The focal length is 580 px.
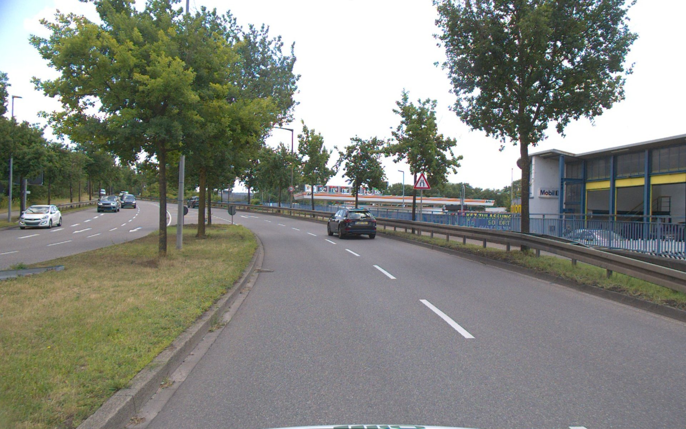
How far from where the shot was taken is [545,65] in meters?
15.2

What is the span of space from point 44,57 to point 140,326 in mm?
9432

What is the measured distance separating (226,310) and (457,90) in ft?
37.8

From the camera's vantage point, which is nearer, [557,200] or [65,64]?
[65,64]

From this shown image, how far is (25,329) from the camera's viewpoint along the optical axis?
271 inches

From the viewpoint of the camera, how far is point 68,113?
608 inches

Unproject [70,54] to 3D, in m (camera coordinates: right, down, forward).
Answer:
(-6.33, -3.38, 13.11)

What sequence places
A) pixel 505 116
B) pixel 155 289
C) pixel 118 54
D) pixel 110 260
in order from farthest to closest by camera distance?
1. pixel 505 116
2. pixel 110 260
3. pixel 118 54
4. pixel 155 289

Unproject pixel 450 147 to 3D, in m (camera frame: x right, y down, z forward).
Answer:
(5.02, -3.02, 28.54)

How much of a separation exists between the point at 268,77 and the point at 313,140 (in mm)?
25070

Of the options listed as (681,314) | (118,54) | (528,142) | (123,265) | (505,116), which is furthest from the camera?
(505,116)

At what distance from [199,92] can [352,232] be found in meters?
13.9

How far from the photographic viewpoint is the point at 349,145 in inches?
1617

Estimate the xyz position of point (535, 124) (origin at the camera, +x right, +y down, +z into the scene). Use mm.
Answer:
(5241, -2313, 16169)

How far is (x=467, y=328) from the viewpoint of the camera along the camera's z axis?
291 inches

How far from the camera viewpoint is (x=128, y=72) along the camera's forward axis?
14.1 meters

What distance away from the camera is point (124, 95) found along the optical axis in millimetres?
14004

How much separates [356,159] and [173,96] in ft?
92.0

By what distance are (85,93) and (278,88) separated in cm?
1082

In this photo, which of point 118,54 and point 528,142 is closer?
point 118,54

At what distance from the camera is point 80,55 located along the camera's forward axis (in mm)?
13318

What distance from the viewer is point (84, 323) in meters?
7.08

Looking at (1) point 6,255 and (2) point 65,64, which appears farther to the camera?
(1) point 6,255
